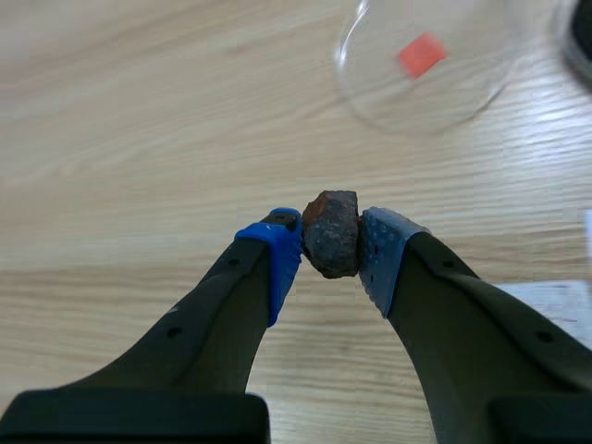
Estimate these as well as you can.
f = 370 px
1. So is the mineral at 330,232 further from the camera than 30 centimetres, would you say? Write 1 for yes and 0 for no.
0
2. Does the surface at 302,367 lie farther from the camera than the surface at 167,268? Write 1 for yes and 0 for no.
0
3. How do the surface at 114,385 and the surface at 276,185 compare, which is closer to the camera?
the surface at 114,385
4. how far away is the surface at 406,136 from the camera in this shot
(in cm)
about 19.0 centimetres
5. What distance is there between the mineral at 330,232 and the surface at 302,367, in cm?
about 9.3 centimetres
